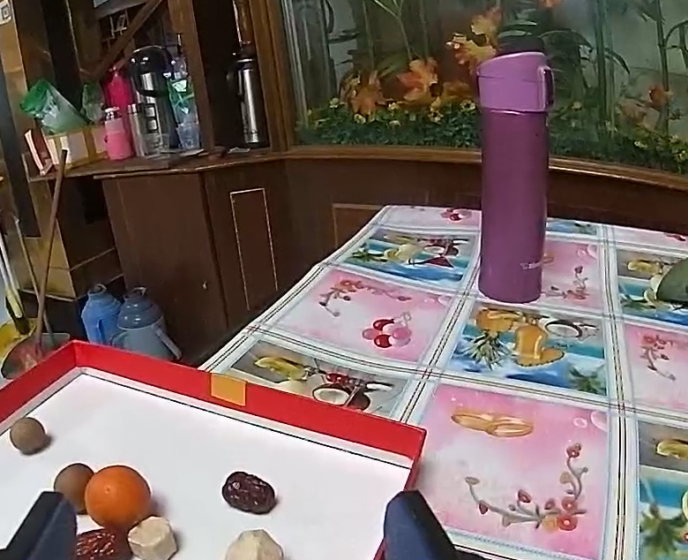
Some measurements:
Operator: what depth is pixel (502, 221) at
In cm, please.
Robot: 48.0 centimetres
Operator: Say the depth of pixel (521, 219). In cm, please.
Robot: 47.2 centimetres
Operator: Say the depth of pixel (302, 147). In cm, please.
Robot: 155.4 centimetres
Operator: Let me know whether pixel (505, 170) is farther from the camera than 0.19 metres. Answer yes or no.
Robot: yes
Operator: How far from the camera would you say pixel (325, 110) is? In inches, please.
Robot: 60.8 inches
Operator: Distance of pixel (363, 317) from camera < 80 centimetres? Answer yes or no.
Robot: yes
